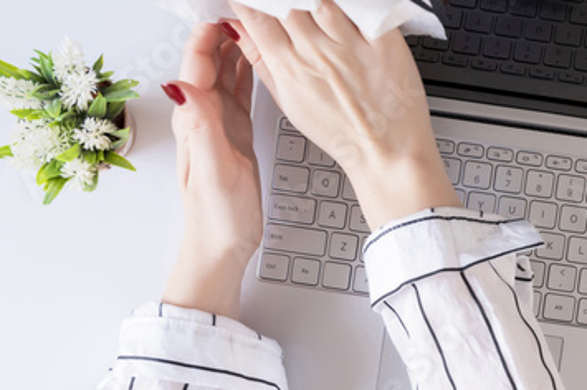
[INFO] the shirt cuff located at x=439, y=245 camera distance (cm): 54.7
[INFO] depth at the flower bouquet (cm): 59.6
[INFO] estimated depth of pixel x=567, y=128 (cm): 61.8
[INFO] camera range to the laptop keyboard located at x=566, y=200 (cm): 62.1
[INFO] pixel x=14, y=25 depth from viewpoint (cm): 66.8
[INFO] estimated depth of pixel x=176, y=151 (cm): 65.8
